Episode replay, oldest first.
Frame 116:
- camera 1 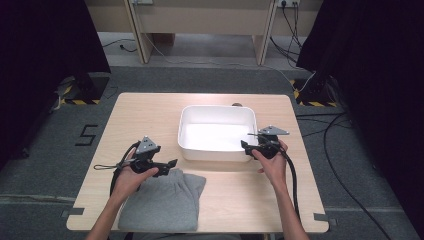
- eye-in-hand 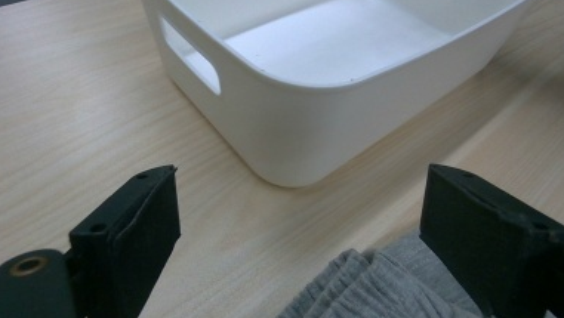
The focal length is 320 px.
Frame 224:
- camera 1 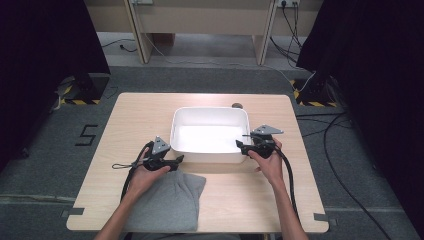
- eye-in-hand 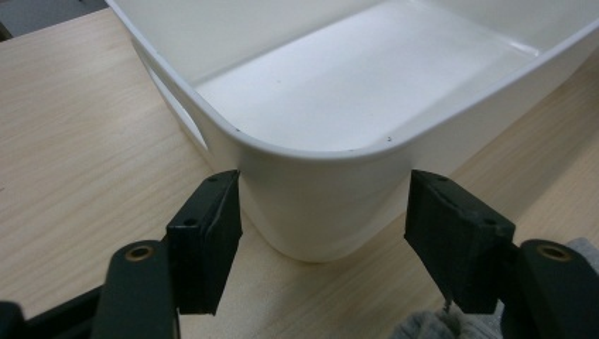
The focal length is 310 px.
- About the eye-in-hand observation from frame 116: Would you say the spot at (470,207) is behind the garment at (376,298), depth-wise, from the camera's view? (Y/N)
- N
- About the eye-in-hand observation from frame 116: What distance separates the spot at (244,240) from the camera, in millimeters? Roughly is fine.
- Looks like 190 millimeters.
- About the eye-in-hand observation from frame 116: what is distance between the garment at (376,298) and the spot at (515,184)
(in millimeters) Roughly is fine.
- Close to 161 millimeters.
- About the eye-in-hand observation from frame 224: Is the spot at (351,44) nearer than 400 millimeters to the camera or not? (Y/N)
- Y
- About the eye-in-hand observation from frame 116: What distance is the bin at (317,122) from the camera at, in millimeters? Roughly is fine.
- That's 152 millimeters.
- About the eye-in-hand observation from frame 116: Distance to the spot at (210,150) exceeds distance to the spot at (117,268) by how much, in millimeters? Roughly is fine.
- The spot at (210,150) sits 165 millimeters further back.
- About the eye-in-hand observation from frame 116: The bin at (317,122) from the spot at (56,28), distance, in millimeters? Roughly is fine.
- They're about 302 millimeters apart.
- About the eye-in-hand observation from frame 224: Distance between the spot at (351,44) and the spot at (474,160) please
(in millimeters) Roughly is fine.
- I get 141 millimeters.
